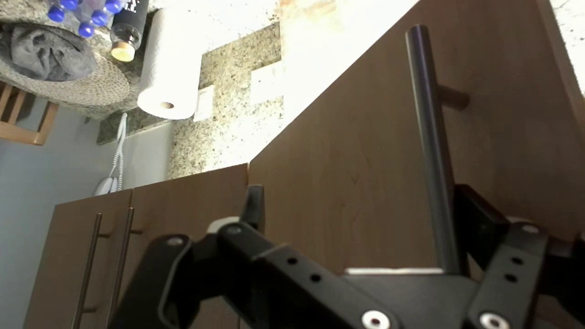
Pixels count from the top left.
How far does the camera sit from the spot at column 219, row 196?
52.5 centimeters
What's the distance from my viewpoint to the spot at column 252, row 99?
98.5 centimeters
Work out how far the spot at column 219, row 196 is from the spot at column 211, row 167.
48.1 centimeters
